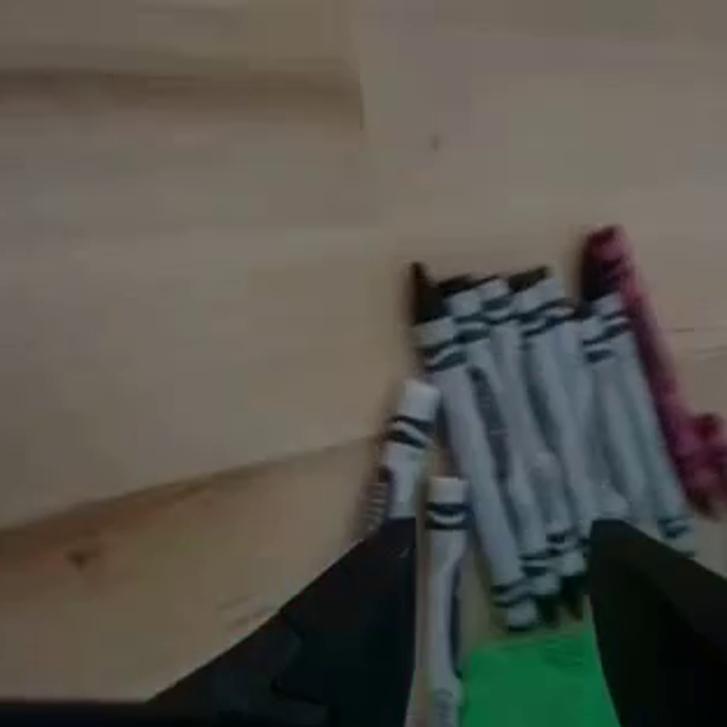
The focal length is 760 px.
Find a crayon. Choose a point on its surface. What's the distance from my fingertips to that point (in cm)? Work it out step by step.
Where the fingertips would meet: at (509, 556), depth: about 11.0 cm
Crayon: at (442, 356), depth: about 17.2 cm
Forward = object depth - fingertip depth = 17.2 - 11.0 = 6.2 cm
Right of the fingertips: about -0.9 cm
Down from the fingertips: about -3.5 cm
Distance = sqrt(forward^2 + right^2 + down^2) = sqrt(6.2^2 + (-0.9)^2 + (-3.5)^2) = 7.2 cm
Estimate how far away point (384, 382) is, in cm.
17.0
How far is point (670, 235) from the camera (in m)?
0.217
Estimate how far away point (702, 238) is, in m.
0.224
